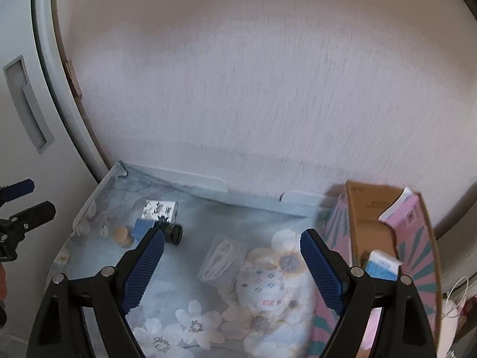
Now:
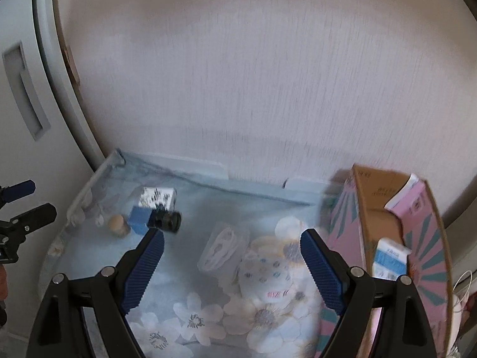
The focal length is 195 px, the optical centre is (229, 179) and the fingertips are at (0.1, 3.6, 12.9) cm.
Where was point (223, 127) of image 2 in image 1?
[222, 144]
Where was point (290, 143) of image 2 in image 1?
[286, 160]
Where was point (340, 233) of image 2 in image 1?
[333, 246]
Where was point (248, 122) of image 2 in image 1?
[246, 139]
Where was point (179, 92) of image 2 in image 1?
[179, 109]
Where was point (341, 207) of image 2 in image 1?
[334, 222]
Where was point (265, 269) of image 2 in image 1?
[260, 280]
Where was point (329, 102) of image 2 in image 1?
[323, 121]
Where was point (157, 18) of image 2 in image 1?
[156, 37]
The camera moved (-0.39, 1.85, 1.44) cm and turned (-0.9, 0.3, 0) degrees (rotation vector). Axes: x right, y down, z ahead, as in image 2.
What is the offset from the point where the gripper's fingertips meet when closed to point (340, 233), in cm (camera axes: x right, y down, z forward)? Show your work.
Match in image 1: (333, 246)
Lens distortion: too large to triangulate
Depth ~ 23.3 cm
Right of the camera ~ 15.5 cm
Down from the camera ~ 7.6 cm
Offset = (right, down, depth) - fingertips = (15.5, 7.6, 23.3) - (0.1, 3.6, 12.9) = (15.4, 4.0, 10.4) cm
If I closed now, would that point be between the fingertips? no
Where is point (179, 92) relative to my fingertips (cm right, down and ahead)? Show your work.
Match in image 1: (179, 109)
Lens distortion: too large to triangulate
Depth ~ 25.2 cm
Right of the camera ~ -7.0 cm
Down from the camera ~ -12.4 cm
Offset = (right, down, depth) - fingertips = (-7.0, -12.4, 25.2) - (0.1, 3.6, 12.9) = (-7.1, -16.0, 12.3) cm
If I closed now, would that point be between the fingertips? no
